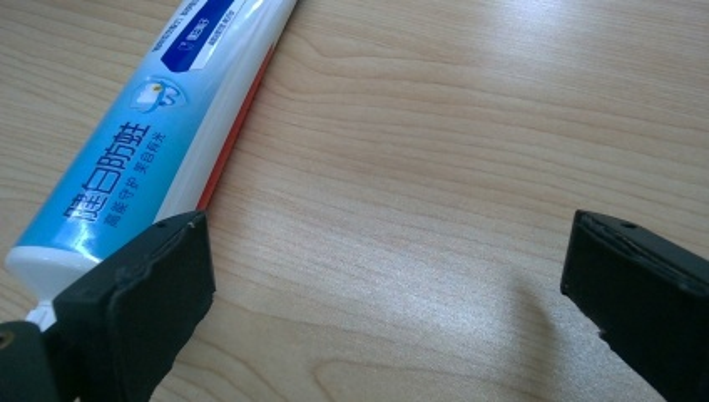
How far back from the lens is the spot at pixel (502, 298)? Use centimeters. Use a full sentence.
The spot at pixel (502, 298) sits 10.8 centimetres from the camera.
How far would I have to move to get from the spot at pixel (226, 344) to the spot at pixel (502, 298) in a straight line? Use centimeters. Use a full sentence.
The straight-line distance between the spot at pixel (226, 344) and the spot at pixel (502, 298) is 8.3 centimetres.
Work out how far the spot at pixel (370, 136) is from the camera's viewpoint. Use centimeters. Use a full sentence.
Measured from the camera, the spot at pixel (370, 136) is 14.1 centimetres away.
Depth of the spot at pixel (566, 136) minus depth of the spot at pixel (226, 344)? Use centimeters. Use a full sentence.
The spot at pixel (566, 136) is farther from the camera than the spot at pixel (226, 344) by 2.9 centimetres.
Please give distance of the spot at pixel (699, 238) from the spot at pixel (395, 272). Use centimeters. Use a full sentence.
The vector from the spot at pixel (699, 238) to the spot at pixel (395, 272) has a length of 9.6 centimetres.
The spot at pixel (395, 272) — depth? Use centimeters. Use a full sentence.
The spot at pixel (395, 272) lies at roughly 11.4 centimetres from the camera.
